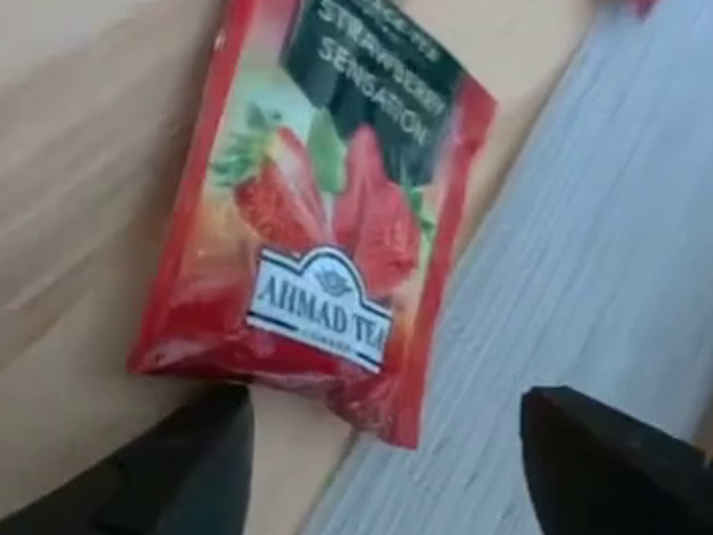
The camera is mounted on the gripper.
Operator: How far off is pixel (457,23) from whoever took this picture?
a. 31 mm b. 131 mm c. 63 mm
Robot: b
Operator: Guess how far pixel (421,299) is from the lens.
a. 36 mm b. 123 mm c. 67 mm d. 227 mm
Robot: b
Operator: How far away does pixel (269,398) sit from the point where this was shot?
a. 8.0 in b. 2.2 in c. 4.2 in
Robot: c
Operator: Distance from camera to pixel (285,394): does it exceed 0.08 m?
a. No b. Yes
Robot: b
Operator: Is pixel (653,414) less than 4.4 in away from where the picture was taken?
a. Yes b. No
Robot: b
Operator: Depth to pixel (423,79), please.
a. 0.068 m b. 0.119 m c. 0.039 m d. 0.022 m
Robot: b
